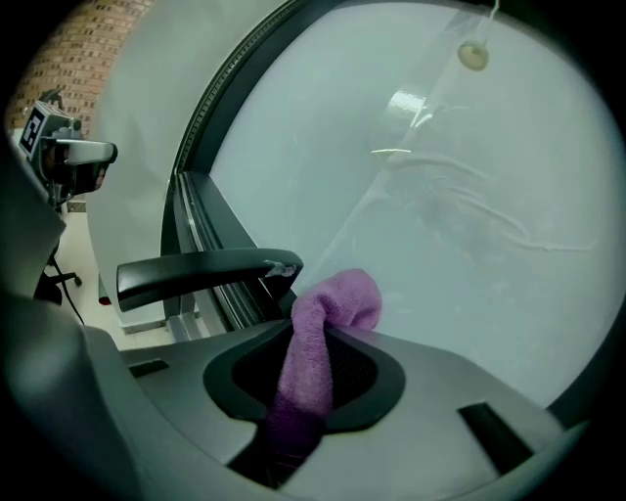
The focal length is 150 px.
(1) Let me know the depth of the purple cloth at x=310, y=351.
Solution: 8.6 centimetres
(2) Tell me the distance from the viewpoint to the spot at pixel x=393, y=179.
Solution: 11.5 centimetres
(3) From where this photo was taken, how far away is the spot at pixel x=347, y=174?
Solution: 13.8 centimetres
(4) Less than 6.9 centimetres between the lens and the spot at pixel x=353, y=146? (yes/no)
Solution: no
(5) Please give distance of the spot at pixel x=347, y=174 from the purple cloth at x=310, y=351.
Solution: 15.6 centimetres
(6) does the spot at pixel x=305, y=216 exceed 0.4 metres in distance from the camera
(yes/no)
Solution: no
